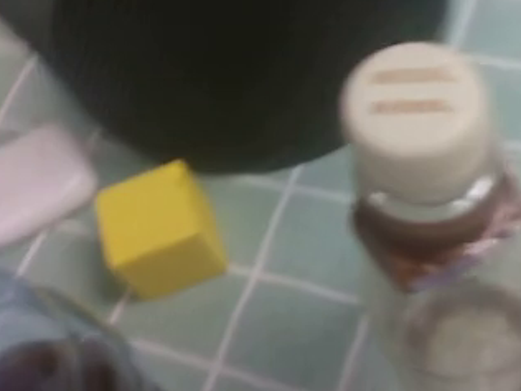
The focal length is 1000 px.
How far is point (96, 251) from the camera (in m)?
0.426
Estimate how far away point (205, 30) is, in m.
0.380
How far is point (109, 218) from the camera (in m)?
0.386
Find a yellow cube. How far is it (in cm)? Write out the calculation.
Location: (160, 236)
Endpoints: (135, 176), (180, 290)
Size in pixels = √((180 − 135)² + (290 − 176)²) = 123 px
Real size ≈ 5.1 cm
Distance from the camera = focal length × real size ÷ size in pixels = 1000 × 5.1 ÷ 123 = 41.5 cm
